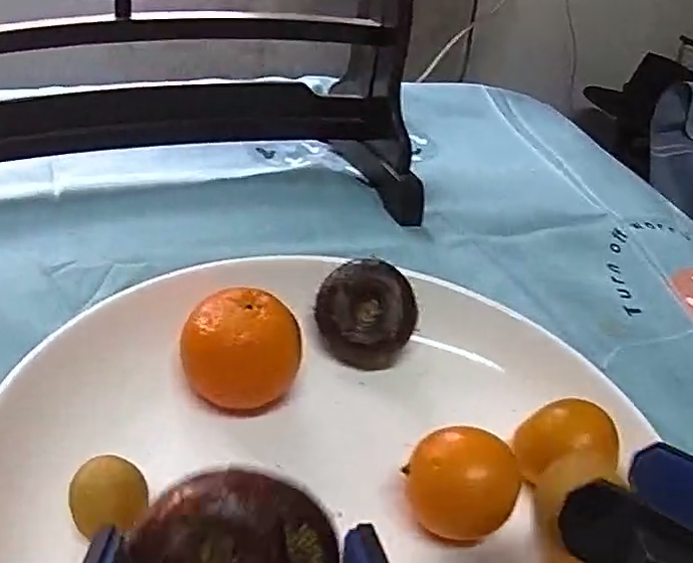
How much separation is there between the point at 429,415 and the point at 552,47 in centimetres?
115.8

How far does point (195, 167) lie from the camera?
401 mm

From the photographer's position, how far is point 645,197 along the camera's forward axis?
502 mm

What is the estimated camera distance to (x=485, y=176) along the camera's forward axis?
46.6 cm

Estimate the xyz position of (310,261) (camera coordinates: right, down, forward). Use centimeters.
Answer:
(-1.5, -0.9, 27.1)

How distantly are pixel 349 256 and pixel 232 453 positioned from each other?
0.523 feet

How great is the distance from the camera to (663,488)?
14.0cm

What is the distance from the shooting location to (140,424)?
8.25 inches

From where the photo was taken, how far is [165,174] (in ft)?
1.259

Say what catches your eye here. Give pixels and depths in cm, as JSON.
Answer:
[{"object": "white plate", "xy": [494, 347], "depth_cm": 26.7}]

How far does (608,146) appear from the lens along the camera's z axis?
120.7 cm

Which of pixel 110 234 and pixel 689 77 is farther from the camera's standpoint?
pixel 689 77

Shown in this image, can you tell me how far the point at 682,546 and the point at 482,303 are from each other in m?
0.175

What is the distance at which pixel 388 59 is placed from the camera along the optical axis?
1.282 feet

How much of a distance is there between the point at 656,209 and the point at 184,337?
1.420 ft

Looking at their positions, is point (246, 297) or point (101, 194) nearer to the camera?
point (246, 297)

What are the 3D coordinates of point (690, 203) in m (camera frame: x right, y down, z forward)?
(0.604, -0.155, 0.956)

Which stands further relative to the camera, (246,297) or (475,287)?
(475,287)
